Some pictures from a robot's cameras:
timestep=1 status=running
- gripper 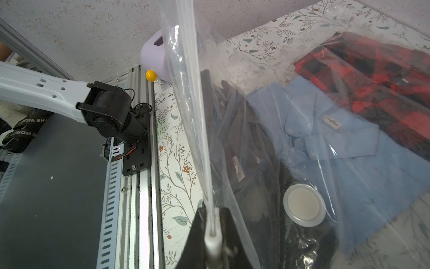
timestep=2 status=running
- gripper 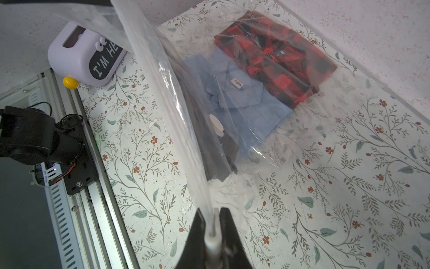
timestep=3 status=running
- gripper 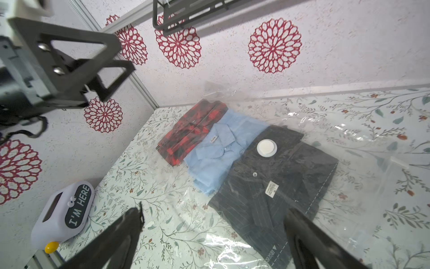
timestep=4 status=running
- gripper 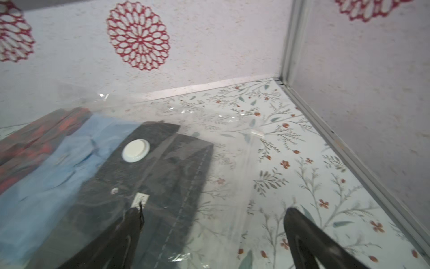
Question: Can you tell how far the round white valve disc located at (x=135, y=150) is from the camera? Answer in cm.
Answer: Around 31.9 centimeters.

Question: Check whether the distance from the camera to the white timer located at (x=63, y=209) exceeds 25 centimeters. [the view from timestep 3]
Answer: Yes.

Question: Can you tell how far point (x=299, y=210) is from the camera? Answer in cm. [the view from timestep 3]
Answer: Around 33.3 centimeters.

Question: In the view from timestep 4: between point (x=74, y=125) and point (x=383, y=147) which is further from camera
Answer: Point (x=74, y=125).

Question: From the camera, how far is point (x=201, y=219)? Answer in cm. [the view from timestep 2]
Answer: Around 8.0 centimeters.

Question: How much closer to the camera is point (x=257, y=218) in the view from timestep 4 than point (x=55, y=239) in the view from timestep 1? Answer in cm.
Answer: 10.1 centimeters.

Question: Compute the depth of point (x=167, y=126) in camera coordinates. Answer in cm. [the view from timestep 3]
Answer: Around 77.7 centimeters.

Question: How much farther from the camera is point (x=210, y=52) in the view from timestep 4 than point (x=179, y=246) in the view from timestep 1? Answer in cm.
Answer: 21.7 centimeters.

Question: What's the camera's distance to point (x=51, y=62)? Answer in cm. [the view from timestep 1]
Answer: Around 49.9 centimeters.

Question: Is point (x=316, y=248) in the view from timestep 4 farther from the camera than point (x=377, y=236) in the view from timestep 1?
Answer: No.

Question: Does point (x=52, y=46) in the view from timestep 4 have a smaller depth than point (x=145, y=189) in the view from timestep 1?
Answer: No.

